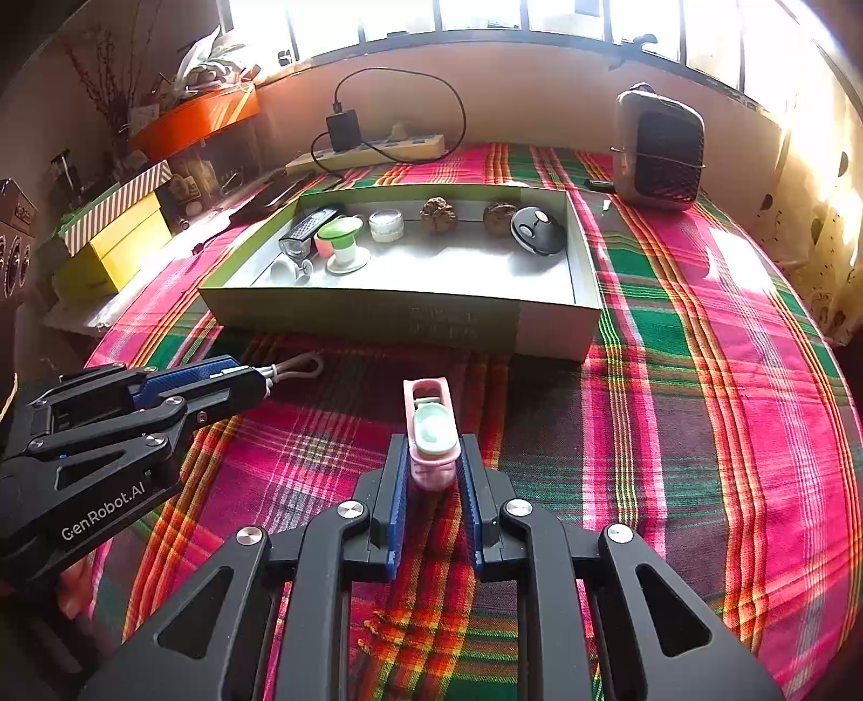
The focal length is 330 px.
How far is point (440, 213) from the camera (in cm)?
22.7
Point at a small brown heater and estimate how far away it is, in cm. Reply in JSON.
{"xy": [657, 132], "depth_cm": 21.1}
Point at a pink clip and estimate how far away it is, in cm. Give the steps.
Pixel: (436, 446)
Edges: (408, 437), (457, 432)
Apparent size = sqrt((457 - 408)^2 + (437 - 432)^2) = 49 px
True size: about 1.7 cm
Depth = focal length * true size / apparent size = 330 * 1.7 / 49 = 11.4 cm
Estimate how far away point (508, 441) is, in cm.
13.5
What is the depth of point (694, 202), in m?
0.252
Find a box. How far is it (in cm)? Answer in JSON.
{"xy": [486, 315], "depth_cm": 14.6}
